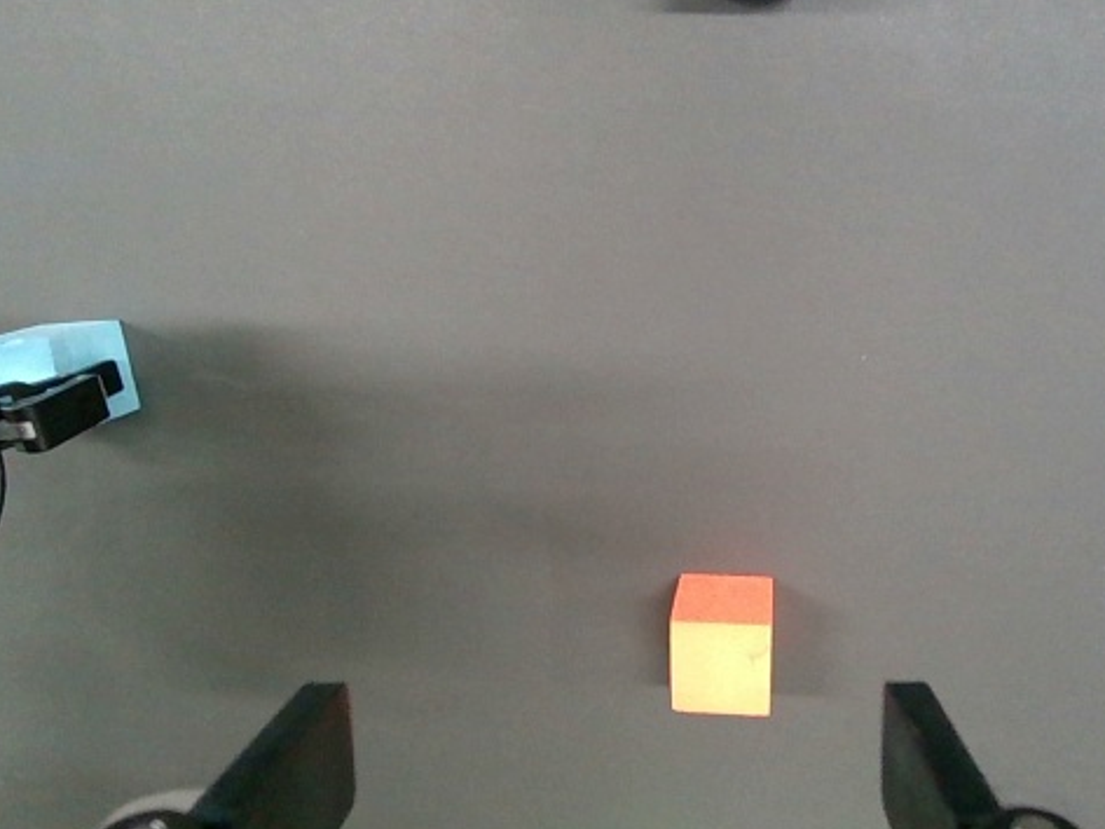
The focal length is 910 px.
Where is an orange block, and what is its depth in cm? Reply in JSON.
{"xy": [724, 612], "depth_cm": 54.8}
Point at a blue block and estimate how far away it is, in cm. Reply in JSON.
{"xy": [36, 354], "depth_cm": 54.1}
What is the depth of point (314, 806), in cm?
13.8
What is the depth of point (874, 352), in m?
0.537
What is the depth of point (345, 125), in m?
0.540
